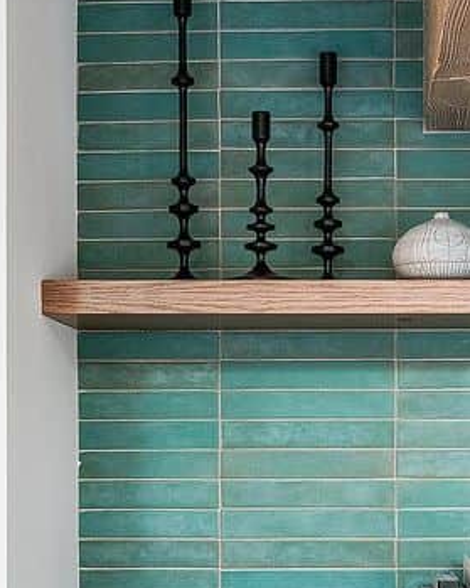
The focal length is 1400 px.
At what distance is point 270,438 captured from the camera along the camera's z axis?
282cm

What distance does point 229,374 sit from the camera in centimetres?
285

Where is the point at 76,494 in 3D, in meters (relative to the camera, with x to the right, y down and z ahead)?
(-0.32, 0.40, 2.82)

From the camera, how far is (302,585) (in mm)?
2785

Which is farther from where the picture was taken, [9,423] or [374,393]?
[374,393]

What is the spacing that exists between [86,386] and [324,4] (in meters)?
0.92

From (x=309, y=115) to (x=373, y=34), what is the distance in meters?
0.21

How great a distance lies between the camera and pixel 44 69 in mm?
2631

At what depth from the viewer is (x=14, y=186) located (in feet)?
7.70

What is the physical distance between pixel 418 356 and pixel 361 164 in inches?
16.2

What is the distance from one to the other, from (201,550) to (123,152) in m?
0.83

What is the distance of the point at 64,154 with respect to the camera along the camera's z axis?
111 inches

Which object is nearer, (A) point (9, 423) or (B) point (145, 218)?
(A) point (9, 423)

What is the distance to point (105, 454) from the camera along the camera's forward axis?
112 inches

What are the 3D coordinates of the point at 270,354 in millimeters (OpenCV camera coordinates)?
(72, 124, 2844)

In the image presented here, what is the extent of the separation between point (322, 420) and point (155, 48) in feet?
2.74

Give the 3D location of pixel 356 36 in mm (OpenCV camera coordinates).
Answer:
(251, -529, 2901)

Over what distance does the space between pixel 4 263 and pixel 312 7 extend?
0.99 meters

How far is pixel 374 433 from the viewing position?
2.81m

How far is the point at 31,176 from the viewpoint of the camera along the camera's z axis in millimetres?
2493
